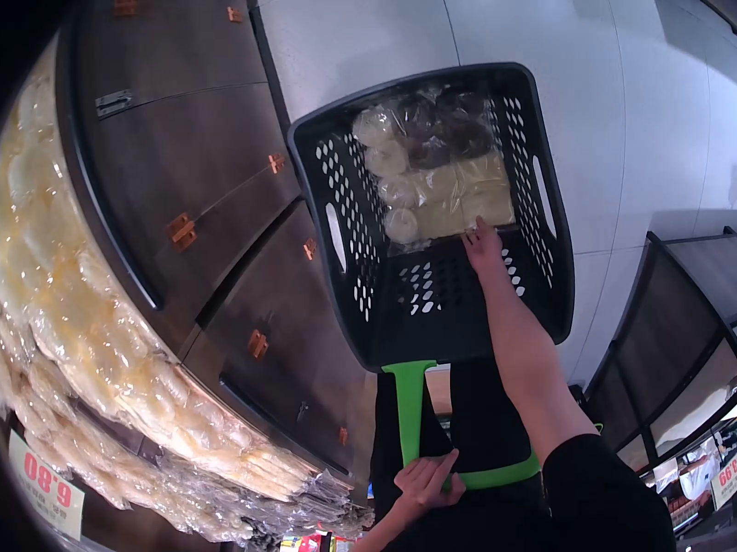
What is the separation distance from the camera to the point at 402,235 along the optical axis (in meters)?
0.706

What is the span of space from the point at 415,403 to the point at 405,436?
0.200 feet

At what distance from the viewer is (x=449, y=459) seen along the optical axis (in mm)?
331

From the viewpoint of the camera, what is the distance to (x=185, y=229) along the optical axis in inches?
16.07

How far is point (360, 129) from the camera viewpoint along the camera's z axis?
1.932ft

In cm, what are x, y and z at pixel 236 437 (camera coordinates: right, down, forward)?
(-27.2, 30.9, 44.7)

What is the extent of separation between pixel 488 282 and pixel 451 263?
0.153 meters

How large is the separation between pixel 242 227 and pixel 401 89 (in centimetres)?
46.0

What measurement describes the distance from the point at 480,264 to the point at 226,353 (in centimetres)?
50.8

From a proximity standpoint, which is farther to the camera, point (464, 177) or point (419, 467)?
point (464, 177)

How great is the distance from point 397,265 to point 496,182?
303 millimetres

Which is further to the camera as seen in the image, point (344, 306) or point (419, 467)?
point (344, 306)

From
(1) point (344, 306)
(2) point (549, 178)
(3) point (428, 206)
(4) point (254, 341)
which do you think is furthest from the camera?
(3) point (428, 206)

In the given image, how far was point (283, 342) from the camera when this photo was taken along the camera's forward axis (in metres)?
0.676

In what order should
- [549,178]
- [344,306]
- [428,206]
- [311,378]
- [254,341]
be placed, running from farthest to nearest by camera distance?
[311,378] → [428,206] → [254,341] → [344,306] → [549,178]

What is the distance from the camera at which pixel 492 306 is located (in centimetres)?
42.9

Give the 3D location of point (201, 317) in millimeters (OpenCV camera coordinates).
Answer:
(-292, 67, 425)

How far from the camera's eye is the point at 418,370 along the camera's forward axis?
0.462 m

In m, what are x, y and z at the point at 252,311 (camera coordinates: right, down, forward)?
(-0.258, 0.074, 0.585)

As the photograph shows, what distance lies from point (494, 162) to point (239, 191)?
569 millimetres

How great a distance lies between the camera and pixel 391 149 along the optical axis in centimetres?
61.0

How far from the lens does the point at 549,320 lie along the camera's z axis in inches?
16.37
